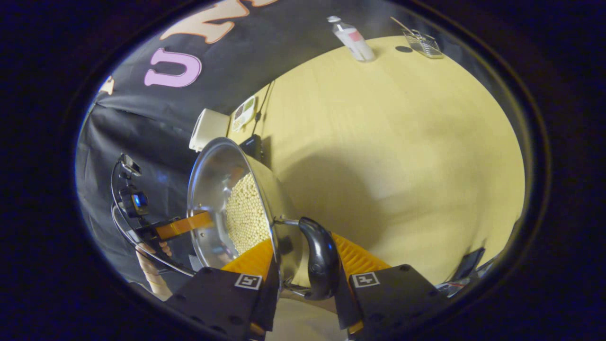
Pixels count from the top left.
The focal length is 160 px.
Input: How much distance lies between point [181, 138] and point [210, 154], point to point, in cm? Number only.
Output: 98.9
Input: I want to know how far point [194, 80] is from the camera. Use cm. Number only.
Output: 40.1
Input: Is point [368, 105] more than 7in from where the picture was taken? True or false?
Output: true
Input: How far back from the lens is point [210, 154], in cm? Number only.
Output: 23.3
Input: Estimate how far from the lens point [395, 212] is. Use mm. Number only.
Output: 217
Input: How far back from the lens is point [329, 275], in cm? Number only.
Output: 7.9
